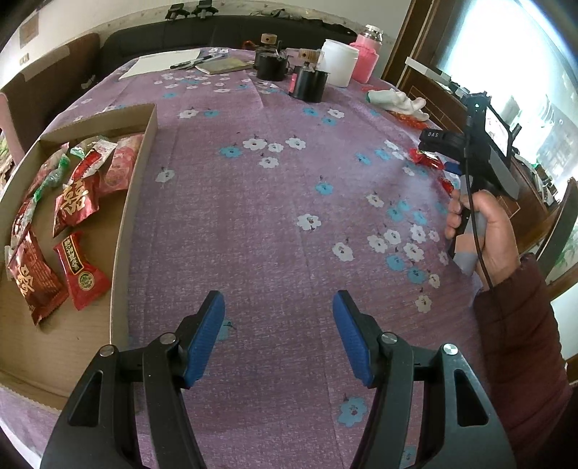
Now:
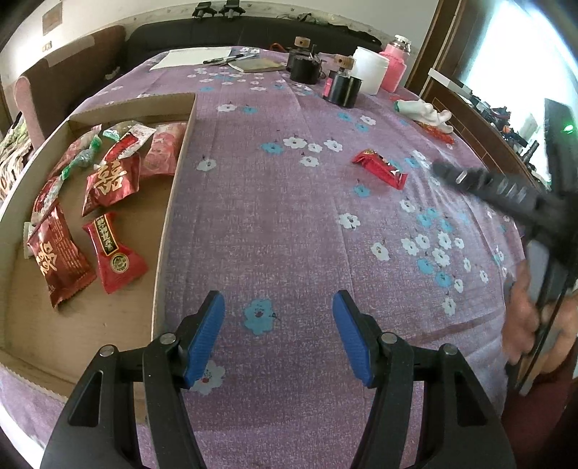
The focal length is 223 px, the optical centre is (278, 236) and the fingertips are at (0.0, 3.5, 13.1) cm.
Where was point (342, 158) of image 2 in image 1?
[304, 156]
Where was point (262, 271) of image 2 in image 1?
[216, 281]
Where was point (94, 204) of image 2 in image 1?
[62, 225]
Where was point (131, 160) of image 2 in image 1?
[92, 178]
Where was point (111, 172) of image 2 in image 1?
[75, 192]
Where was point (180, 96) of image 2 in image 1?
[140, 107]
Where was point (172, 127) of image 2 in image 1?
[132, 140]
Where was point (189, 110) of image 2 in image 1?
[147, 122]
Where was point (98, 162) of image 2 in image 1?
[66, 182]
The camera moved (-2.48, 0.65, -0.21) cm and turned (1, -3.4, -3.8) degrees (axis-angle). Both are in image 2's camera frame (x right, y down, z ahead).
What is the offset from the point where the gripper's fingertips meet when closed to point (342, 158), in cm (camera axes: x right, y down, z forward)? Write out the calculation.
Match in image 1: (304, 156)
Lens distortion: too large to triangulate
Depth ≈ 23.8 cm
Right of the camera ≈ 7.3 cm
Down from the camera ≈ -9.0 cm
From the fingertips = (right, down, depth) - fingertips = (7.3, -9.0, 23.8) - (0.0, 3.5, 13.1) = (7.3, -12.5, 10.7) cm
Between the fingers? no
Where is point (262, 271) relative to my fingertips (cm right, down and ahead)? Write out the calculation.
Match in image 1: (216, 281)
Lens distortion: small
With the camera's turn undone = (216, 281) rotated by (-1, 3.4, 3.8) degrees = (227, 281)
Parallax in x = 227 - 262 = -35 px
Pixels from centre = 227 - 278 = -51 px
Depth = (focal length × move right - pixels from centre × move ahead) / parallax = (223 × (-2.48) - (-51) × (-0.21)) / (-35) = (-553.04 - 10.71) / (-35) = -563.75 / (-35) = 16.1 cm
Right of the camera = (x - centre x) × depth / focal length = (262 - 278) × 16.1 / 223 = -1.2 cm
Down from the camera = (y - centre y) × depth / focal length = (271 - 236) × 16.1 / 223 = 2.5 cm
From the fingertips = (right, down, depth) - fingertips = (-1.2, 2.5, 16.1) - (0.0, 3.5, 13.1) = (-1.2, -1.0, 3.0) cm
Between the fingers? no
